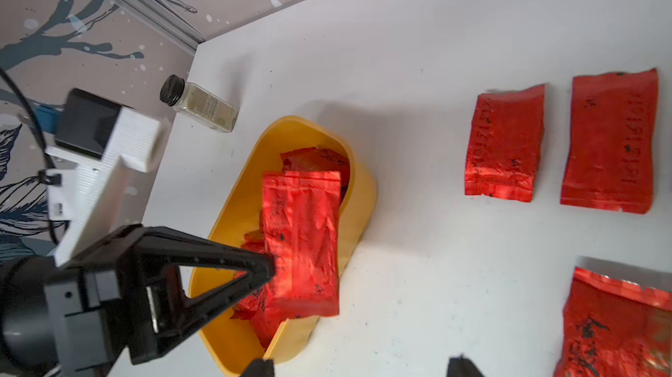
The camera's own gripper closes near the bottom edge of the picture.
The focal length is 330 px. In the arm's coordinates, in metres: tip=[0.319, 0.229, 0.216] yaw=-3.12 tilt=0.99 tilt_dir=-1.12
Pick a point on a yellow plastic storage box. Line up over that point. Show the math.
Yellow plastic storage box: pixel (242, 202)
Going straight down, the gripper lands at: (498, 351)
Offset right in the picture ≈ -0.268 m
Offset up in the picture ≈ 0.149 m
Picture right, in the arm's axes = (cos(yaw), sin(yaw)) = (cos(-3.12), sin(-3.12)) = (-1.000, -0.022)
Picture up, in the arm's axes = (-sin(yaw), cos(yaw)) = (0.022, -1.000)
Move = offset right × picture right + offset up × picture up = -0.268 × (-1.000, -0.022) + 0.149 × (0.022, -1.000) = (0.271, -0.143) m
New position = tip + move = (0.319, 0.229) + (0.271, -0.143) = (0.590, 0.086) m
Length of the move = √(0.271² + (-0.143)²) = 0.306 m
Lined up already (within 0.02 m)? 0.306 ≥ 0.02, so no
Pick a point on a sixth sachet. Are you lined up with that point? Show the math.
Sixth sachet: pixel (302, 241)
Going straight down, the gripper lands at: (498, 351)
Offset right in the picture ≈ -0.097 m
Offset up in the picture ≈ 0.065 m
Picture right, in the arm's axes = (cos(yaw), sin(yaw)) = (cos(-3.12), sin(-3.12)) = (-1.000, -0.022)
Picture up, in the arm's axes = (-sin(yaw), cos(yaw)) = (0.022, -1.000)
Move = offset right × picture right + offset up × picture up = -0.097 × (-1.000, -0.022) + 0.065 × (0.022, -1.000) = (0.098, -0.063) m
New position = tip + move = (0.319, 0.229) + (0.098, -0.063) = (0.417, 0.166) m
Length of the move = √(0.098² + (-0.063)²) = 0.117 m
Lined up (within 0.02 m)? 0.117 ≥ 0.02, so no
